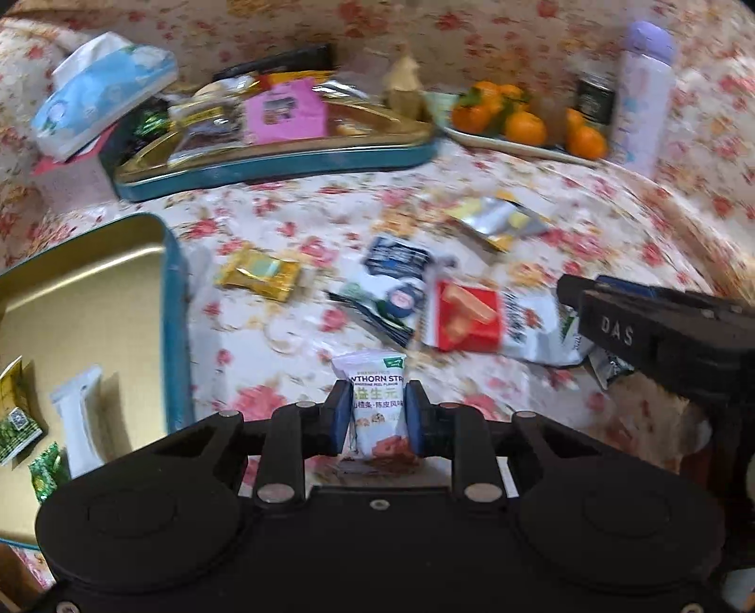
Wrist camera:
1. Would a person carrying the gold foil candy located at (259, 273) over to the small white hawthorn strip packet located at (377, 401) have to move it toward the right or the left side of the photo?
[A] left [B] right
B
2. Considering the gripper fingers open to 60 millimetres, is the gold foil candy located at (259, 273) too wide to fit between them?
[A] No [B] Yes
A
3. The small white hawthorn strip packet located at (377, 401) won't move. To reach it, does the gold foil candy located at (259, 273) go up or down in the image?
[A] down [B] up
A
